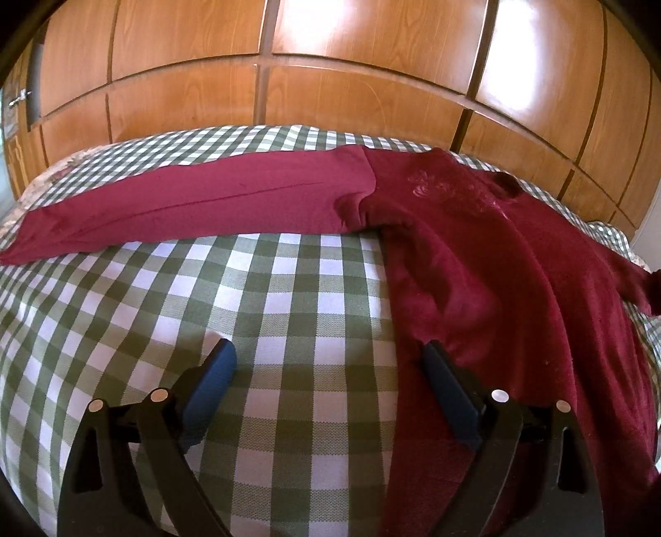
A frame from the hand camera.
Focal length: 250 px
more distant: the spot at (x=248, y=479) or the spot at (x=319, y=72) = spot at (x=319, y=72)
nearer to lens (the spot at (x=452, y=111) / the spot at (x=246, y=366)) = spot at (x=246, y=366)
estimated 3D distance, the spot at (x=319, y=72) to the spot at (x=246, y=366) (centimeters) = 44
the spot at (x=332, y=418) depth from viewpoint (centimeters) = 9
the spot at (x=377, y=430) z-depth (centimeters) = 9
